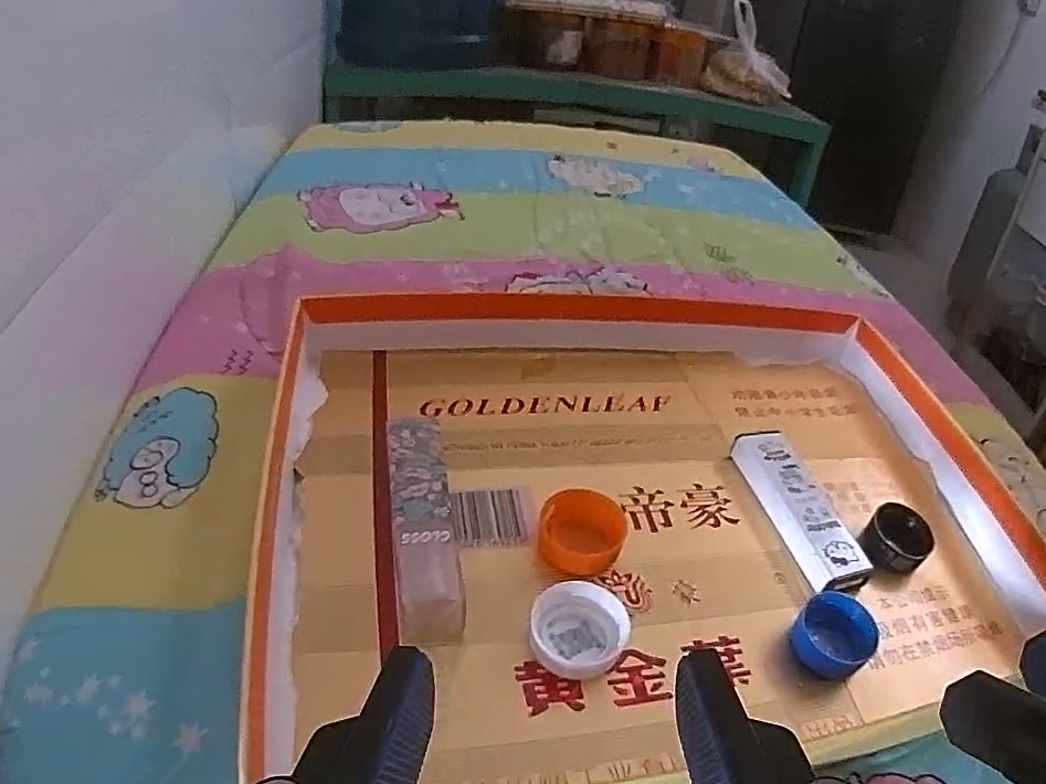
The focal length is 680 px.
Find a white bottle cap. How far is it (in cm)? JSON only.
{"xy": [580, 629], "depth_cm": 20.9}
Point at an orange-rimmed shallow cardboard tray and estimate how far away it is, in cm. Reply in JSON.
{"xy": [271, 528], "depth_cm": 20.1}
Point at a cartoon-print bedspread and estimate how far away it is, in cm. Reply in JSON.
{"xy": [151, 550], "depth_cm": 21.3}
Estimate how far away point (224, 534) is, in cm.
22.4
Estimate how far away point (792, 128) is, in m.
0.965
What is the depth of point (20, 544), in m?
0.185
